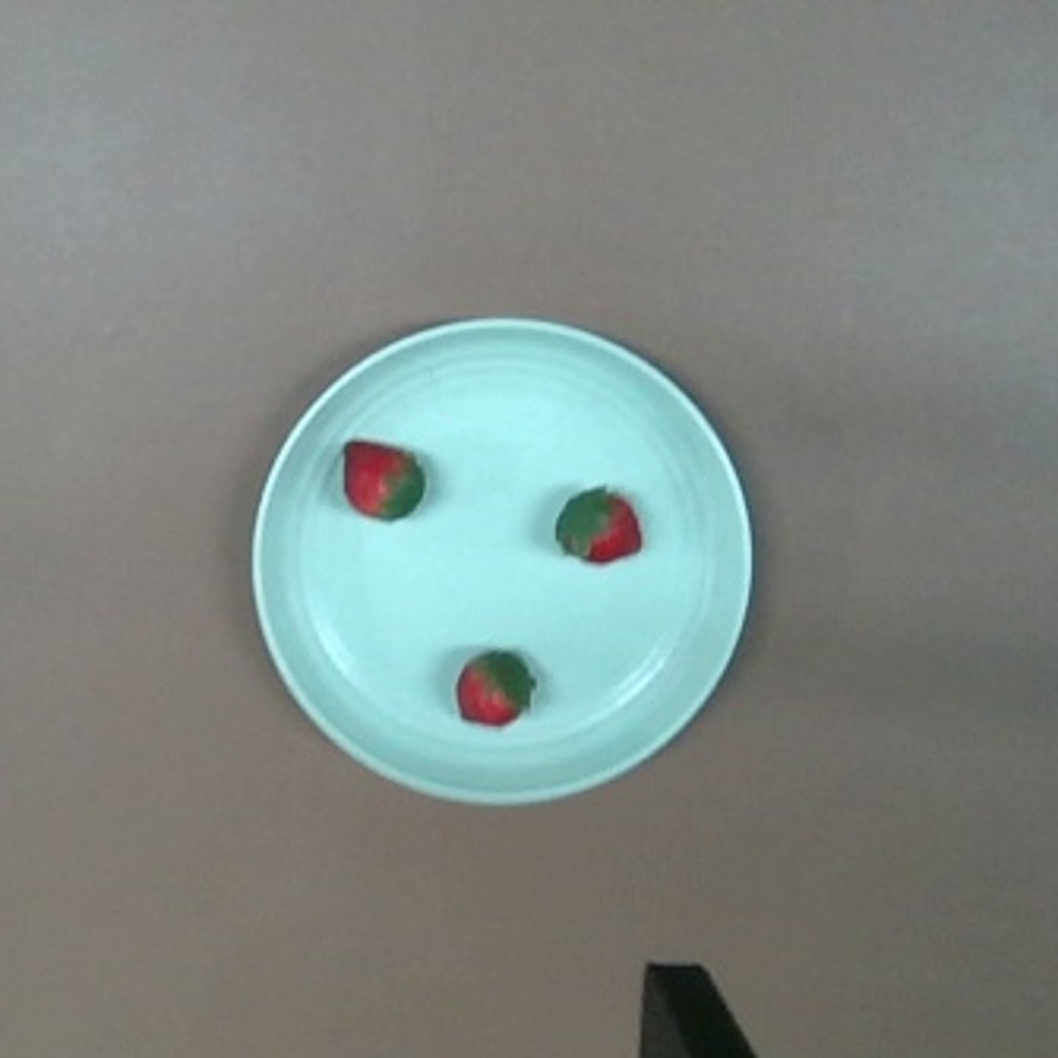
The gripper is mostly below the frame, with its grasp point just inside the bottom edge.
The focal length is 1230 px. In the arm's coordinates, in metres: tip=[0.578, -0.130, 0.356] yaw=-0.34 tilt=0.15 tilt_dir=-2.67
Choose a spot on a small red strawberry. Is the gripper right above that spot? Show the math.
Small red strawberry: pixel (598, 532)
Going straight down, the gripper lands at: (423, 550)
Error right in the picture ≈ 0.072 m
Error up in the picture ≈ 0.010 m
Picture right, in the arm's axes = (cos(yaw), sin(yaw)) = (cos(-0.34), sin(-0.34)) = (0.943, -0.333)
Picture up, in the arm's axes = (-sin(yaw), cos(yaw)) = (0.333, 0.943)
Move = error right * picture right + error up * picture up = 0.072 * (0.943, -0.333) + 0.010 * (0.333, 0.943) = (0.071, -0.015) m
Target = tip + move = (0.578, -0.130) + (0.071, -0.015) = (0.649, -0.145) m
Distance to move = sqrt(0.071^2 + (-0.015)^2) = 0.073 m
Lined up (within 0.02 m)? 0.073 >= 0.02, so no
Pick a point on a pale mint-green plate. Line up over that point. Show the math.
Pale mint-green plate: pixel (522, 412)
Going straight down, the gripper lands at: (423, 550)
Error right in the picture ≈ 0.042 m
Error up in the picture ≈ 0.057 m
Picture right, in the arm's axes = (cos(yaw), sin(yaw)) = (cos(-0.34), sin(-0.34)) = (0.943, -0.333)
Picture up, in the arm's axes = (-sin(yaw), cos(yaw)) = (0.333, 0.943)
Move = error right * picture right + error up * picture up = 0.042 * (0.943, -0.333) + 0.057 * (0.333, 0.943) = (0.059, 0.040) m
Target = tip + move = (0.578, -0.130) + (0.059, 0.040) = (0.637, -0.090) m
Distance to move = sqrt(0.059^2 + 0.040^2) = 0.071 m
Lined up to begin with (within 0.02 m)? 0.071 >= 0.02, so no
